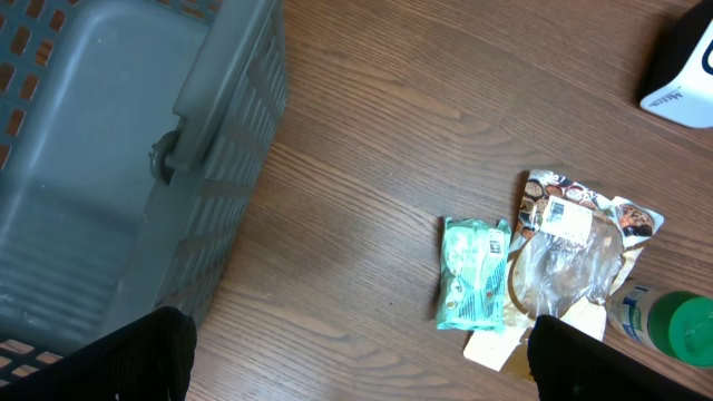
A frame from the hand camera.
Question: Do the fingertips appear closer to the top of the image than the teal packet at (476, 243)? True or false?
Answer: False.

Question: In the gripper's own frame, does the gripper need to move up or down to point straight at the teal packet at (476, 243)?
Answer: The gripper should go down.

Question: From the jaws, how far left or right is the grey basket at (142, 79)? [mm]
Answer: About 230 millimeters to the left.

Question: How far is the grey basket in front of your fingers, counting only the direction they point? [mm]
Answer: Roughly 329 millimeters ahead of the tips.

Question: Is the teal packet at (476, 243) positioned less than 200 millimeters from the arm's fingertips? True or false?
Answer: false

